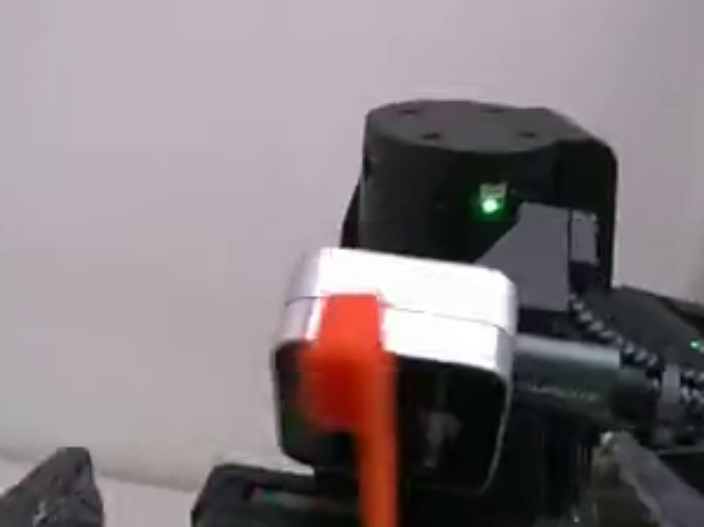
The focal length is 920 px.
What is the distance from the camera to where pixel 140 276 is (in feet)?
3.225

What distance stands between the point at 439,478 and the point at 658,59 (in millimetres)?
778

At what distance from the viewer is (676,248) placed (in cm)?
93.5

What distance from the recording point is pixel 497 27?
86.2 cm

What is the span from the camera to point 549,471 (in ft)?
0.631

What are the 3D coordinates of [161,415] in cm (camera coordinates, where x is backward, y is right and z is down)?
(-104.8, -21.3, 16.7)

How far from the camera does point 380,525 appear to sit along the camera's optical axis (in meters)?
0.168

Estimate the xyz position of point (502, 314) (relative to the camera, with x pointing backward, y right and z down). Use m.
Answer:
(-0.162, 0.026, 0.009)

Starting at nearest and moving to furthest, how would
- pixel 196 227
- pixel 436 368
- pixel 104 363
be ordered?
pixel 436 368 < pixel 196 227 < pixel 104 363

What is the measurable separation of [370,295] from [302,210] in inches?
31.08

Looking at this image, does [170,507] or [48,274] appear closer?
[48,274]

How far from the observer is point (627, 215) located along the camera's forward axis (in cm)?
92.5

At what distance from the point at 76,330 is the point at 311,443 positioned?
892 mm

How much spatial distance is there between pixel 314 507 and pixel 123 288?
32.28 inches

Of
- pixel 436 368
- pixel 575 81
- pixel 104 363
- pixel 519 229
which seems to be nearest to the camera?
pixel 436 368

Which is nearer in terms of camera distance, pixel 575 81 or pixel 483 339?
pixel 483 339

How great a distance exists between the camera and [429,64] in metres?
0.880

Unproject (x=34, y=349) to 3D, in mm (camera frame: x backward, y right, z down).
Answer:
(-1026, -351, 94)

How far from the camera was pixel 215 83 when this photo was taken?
0.898 metres

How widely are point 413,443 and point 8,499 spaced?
9.8cm

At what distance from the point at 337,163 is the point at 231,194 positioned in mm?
114

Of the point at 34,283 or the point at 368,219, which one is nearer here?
the point at 368,219

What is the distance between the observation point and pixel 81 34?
0.885 m
